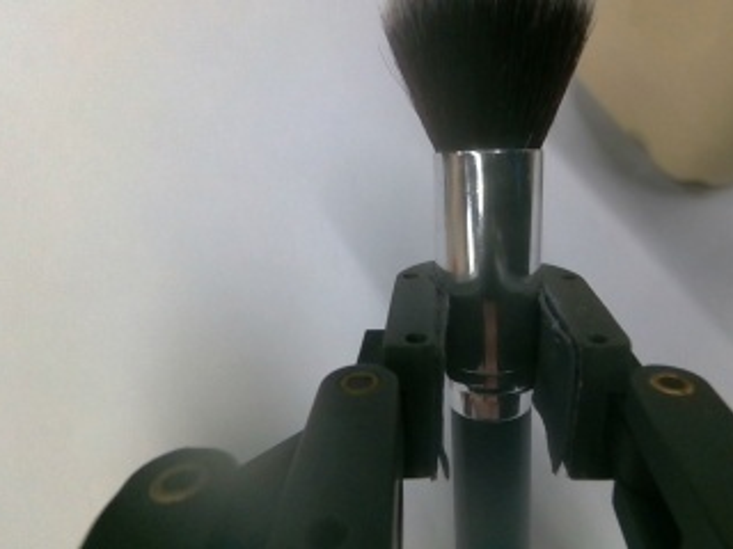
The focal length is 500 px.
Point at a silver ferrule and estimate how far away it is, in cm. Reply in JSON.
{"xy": [491, 179], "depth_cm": 7.9}
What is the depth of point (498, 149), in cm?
7.8
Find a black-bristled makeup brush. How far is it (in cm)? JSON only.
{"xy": [486, 51], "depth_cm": 7.4}
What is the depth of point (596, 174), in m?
0.18
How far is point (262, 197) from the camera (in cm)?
18.8
